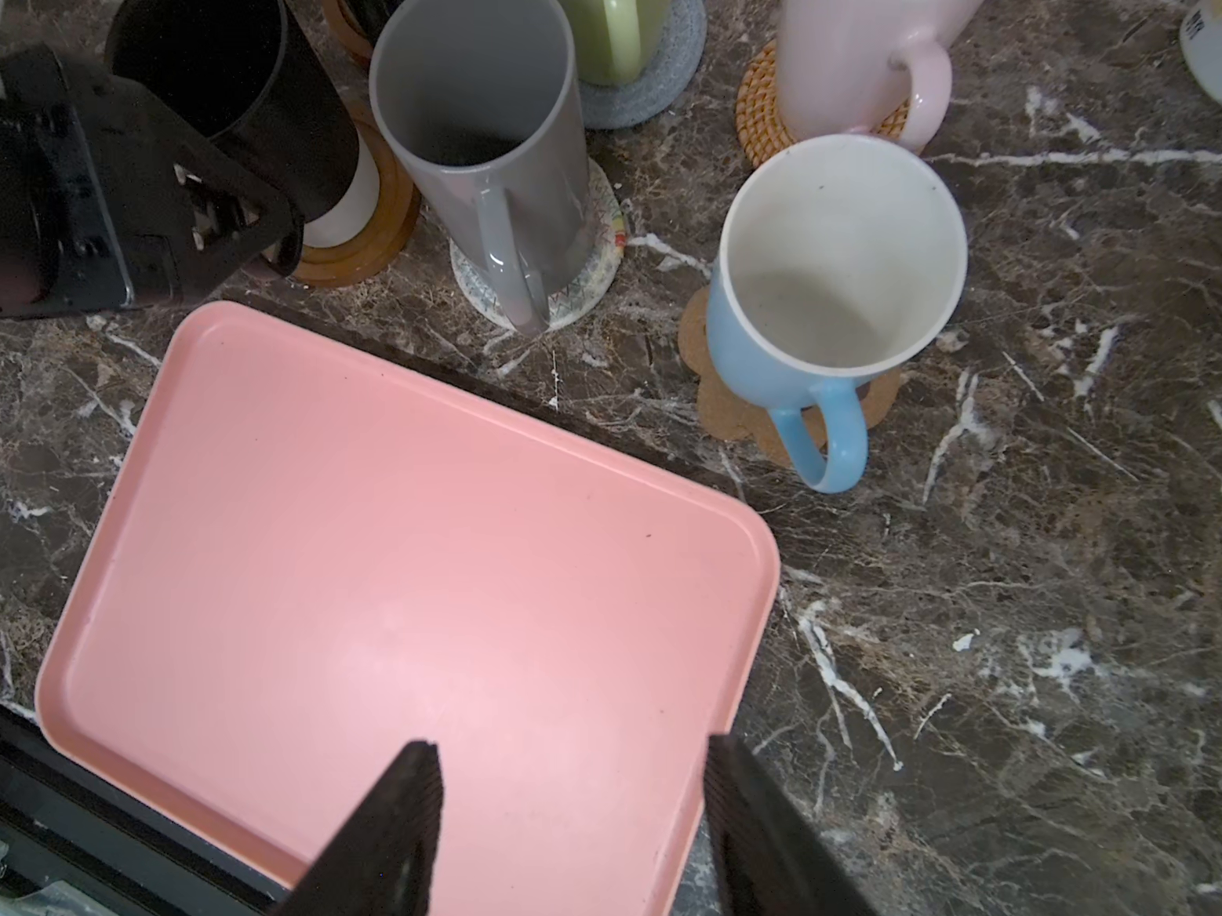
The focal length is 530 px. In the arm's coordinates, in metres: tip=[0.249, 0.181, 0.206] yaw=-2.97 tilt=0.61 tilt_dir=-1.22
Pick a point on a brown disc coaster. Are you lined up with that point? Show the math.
Brown disc coaster: pixel (733, 419)
Spot straight below the gripper: (620, 621)
Error right in the picture ≈ 0.062 m
Error up in the picture ≈ 0.102 m
Picture right, in the arm's axes = (cos(yaw), sin(yaw)) = (cos(-2.97), sin(-2.97)) = (-0.985, -0.171)
Picture up, in the arm's axes = (-sin(yaw), cos(yaw)) = (0.171, -0.985)
Move = error right × picture right + error up × picture up = 0.062 × (-0.985, -0.171) + 0.102 × (0.171, -0.985) = (-0.044, -0.111) m
Target = tip + move = (0.249, 0.181) + (-0.044, -0.111) = (0.205, 0.070) m
Length of the move = √((-0.044)² + (-0.111)²) = 0.119 m
Lined up (within 0.02 m)? 0.119 ≥ 0.02, so no
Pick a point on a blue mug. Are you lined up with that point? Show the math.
Blue mug: pixel (838, 279)
Spot straight below the gripper: (620, 621)
Error right in the picture ≈ 0.105 m
Error up in the picture ≈ 0.154 m
Picture right, in the arm's axes = (cos(yaw), sin(yaw)) = (cos(-2.97), sin(-2.97)) = (-0.985, -0.171)
Picture up, in the arm's axes = (-sin(yaw), cos(yaw)) = (0.171, -0.985)
Move = error right × picture right + error up × picture up = 0.105 × (-0.985, -0.171) + 0.154 × (0.171, -0.985) = (-0.077, -0.170) m
Target = tip + move = (0.249, 0.181) + (-0.077, -0.170) = (0.172, 0.011) m
Length of the move = √((-0.077)² + (-0.170)²) = 0.187 m
Lined up (within 0.02 m)? 0.187 ≥ 0.02, so no
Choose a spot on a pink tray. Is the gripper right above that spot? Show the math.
Pink tray: pixel (372, 566)
Spot straight below the gripper: (620, 621)
Error right in the picture ≈ -0.144 m
Error up in the picture ≈ 0.026 m
Picture right, in the arm's axes = (cos(yaw), sin(yaw)) = (cos(-2.97), sin(-2.97)) = (-0.985, -0.171)
Picture up, in the arm's axes = (-sin(yaw), cos(yaw)) = (0.171, -0.985)
Move = error right × picture right + error up × picture up = -0.144 × (-0.985, -0.171) + 0.026 × (0.171, -0.985) = (0.146, -0.001) m
Target = tip + move = (0.249, 0.181) + (0.146, -0.001) = (0.395, 0.180) m
Length of the move = √(0.146² + (-0.001)²) = 0.146 m
Lined up (within 0.02 m)? 0.146 ≥ 0.02, so no
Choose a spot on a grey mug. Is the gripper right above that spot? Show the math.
Grey mug: pixel (472, 63)
Spot straight below the gripper: (620, 621)
Error right in the picture ≈ -0.062 m
Error up in the picture ≈ 0.239 m
Picture right, in the arm's axes = (cos(yaw), sin(yaw)) = (cos(-2.97), sin(-2.97)) = (-0.985, -0.171)
Picture up, in the arm's axes = (-sin(yaw), cos(yaw)) = (0.171, -0.985)
Move = error right × picture right + error up × picture up = -0.062 × (-0.985, -0.171) + 0.239 × (0.171, -0.985) = (0.102, -0.225) m
Target = tip + move = (0.249, 0.181) + (0.102, -0.225) = (0.351, -0.044) m
Length of the move = √(0.102² + (-0.225)²) = 0.247 m
Lined up (within 0.02 m)? 0.247 ≥ 0.02, so no
